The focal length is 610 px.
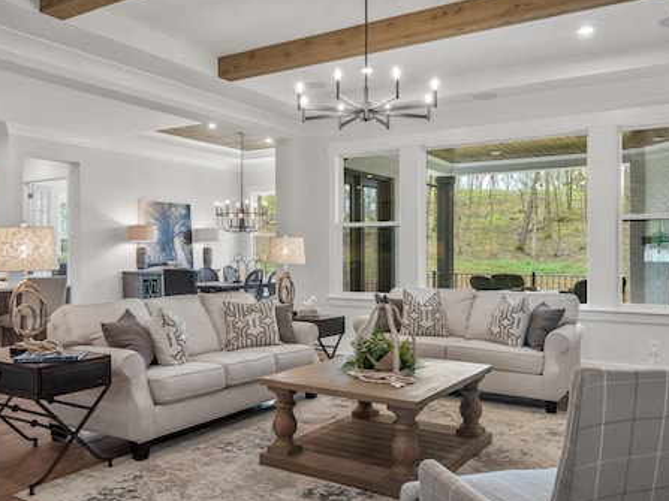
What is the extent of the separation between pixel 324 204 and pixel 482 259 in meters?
3.39

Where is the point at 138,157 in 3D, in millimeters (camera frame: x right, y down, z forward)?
(-3069, -1451, 9530)

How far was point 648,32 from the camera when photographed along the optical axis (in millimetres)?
4956

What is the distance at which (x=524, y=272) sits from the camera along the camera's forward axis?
31.8ft

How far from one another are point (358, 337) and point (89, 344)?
1.77 m

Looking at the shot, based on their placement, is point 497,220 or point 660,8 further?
point 497,220

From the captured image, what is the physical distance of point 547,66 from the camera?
18.7ft

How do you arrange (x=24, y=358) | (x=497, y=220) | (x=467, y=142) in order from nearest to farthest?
(x=24, y=358), (x=467, y=142), (x=497, y=220)

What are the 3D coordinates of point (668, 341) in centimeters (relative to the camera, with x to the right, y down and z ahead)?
(305, 83, 570)

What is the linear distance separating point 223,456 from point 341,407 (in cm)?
139

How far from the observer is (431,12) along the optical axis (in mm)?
4562

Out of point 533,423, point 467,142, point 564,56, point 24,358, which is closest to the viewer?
point 24,358

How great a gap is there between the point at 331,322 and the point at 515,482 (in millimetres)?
3841

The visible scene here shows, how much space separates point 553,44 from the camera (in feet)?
17.1

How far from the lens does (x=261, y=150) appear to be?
34.3 ft

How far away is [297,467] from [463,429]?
1.12 m

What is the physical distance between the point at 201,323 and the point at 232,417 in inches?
29.4

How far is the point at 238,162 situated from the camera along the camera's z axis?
1109cm

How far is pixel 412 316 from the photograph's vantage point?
560 centimetres

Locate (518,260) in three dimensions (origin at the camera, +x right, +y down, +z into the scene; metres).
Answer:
(2.88, 0.16, 9.70)

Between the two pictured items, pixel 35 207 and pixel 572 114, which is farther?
pixel 35 207

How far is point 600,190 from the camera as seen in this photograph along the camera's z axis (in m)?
5.98

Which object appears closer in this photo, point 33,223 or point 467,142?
point 467,142
